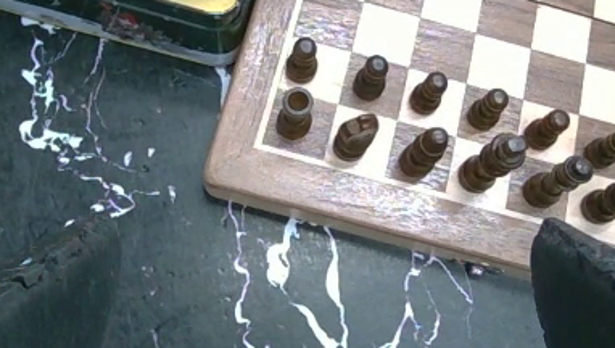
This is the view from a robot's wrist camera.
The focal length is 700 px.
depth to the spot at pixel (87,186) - 13.7 inches
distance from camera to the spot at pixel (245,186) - 13.0 inches
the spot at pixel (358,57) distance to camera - 13.8 inches
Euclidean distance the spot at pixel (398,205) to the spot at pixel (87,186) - 6.0 inches
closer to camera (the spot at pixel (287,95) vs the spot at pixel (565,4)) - the spot at pixel (287,95)
